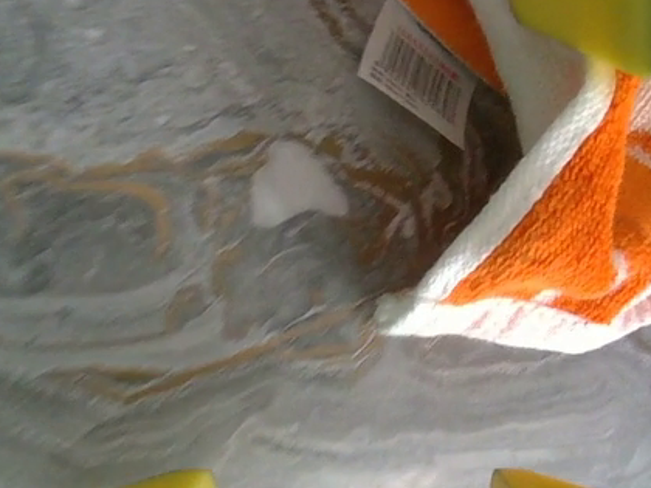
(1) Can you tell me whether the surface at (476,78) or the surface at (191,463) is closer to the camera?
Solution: the surface at (191,463)
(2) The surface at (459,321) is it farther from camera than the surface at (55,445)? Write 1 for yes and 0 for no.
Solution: 1
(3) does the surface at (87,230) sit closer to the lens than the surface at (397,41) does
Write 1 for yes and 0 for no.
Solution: 1
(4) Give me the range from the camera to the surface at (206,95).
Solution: 12.3 centimetres
